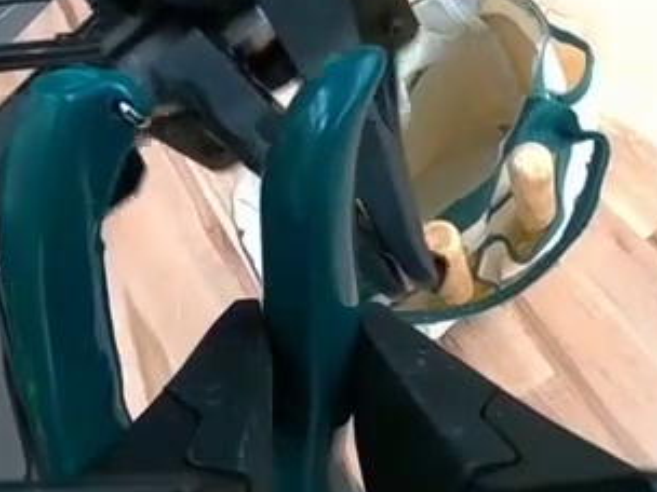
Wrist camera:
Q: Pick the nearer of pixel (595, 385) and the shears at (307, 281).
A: shears at (307, 281)
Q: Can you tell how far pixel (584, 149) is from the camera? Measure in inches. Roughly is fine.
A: 12
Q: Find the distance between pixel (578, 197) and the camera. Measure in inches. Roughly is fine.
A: 13
